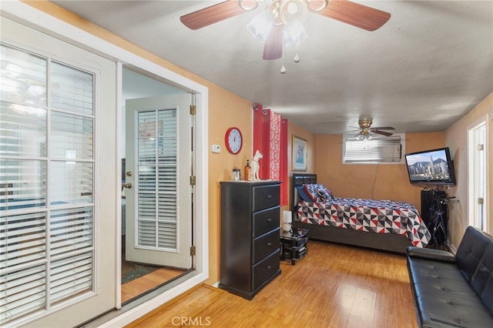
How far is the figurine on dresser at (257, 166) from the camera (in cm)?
286.9
